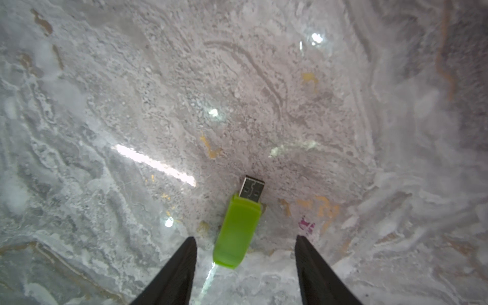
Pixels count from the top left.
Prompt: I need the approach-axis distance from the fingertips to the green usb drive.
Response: 6 mm.

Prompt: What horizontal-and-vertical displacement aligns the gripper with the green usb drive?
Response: Left 4 mm, up 5 mm.

